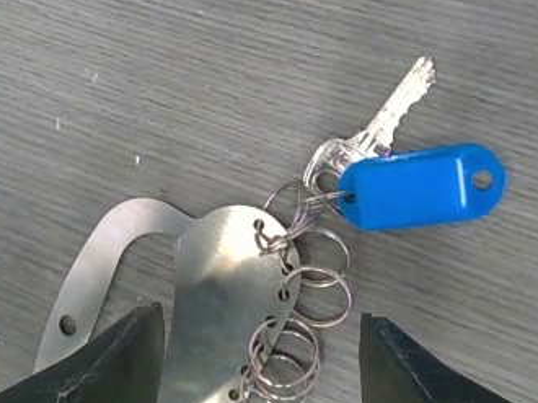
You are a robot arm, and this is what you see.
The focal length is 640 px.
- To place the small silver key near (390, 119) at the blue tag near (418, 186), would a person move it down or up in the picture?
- down
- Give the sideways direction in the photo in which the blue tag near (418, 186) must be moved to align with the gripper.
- left
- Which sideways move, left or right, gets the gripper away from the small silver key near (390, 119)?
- left
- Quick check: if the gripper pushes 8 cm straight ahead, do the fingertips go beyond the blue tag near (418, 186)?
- yes
